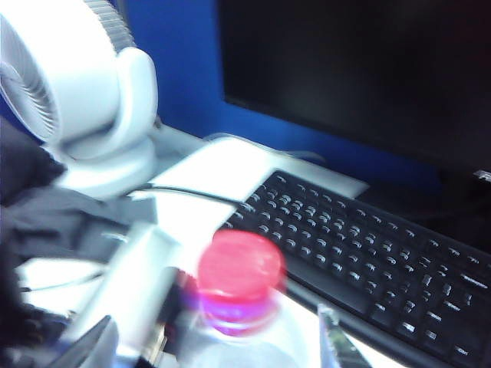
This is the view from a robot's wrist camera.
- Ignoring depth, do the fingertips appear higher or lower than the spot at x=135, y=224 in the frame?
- lower
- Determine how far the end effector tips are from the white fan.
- 43.7 cm
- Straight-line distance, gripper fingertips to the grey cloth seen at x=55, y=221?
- 37.4 cm
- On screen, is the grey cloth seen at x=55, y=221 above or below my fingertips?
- above
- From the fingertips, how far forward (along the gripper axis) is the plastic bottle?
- 2.6 cm
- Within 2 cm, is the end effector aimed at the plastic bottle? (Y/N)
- N
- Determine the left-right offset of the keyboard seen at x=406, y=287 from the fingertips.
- 16.0 cm right
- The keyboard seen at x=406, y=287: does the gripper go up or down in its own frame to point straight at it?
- down
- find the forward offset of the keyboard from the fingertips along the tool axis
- 18.2 cm
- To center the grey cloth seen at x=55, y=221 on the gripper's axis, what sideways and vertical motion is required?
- 21.9 cm left and 16.7 cm down
